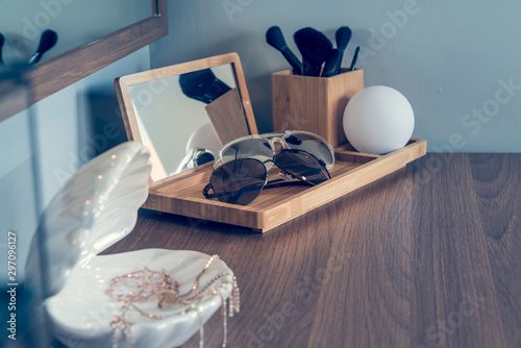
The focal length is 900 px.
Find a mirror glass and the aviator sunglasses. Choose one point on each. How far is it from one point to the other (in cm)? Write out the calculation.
Mirror glass: at (188, 117), depth ≈ 105.0 cm
Aviator sunglasses: at (255, 175), depth ≈ 96.8 cm
Gap across the image ≈ 10.4 cm
Depth gap = 105.0 - 96.8 = 8.2 cm
Straight-line distance = √(gap across the image² + depth gap²) = √(10.4² + 8.2²) = 13.2 cm
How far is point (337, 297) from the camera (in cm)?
79.2
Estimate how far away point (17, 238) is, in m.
0.806
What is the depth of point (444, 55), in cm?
116.3
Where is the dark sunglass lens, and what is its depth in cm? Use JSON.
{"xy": [239, 181], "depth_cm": 95.7}
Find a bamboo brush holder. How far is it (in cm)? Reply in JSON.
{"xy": [314, 102], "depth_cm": 111.1}
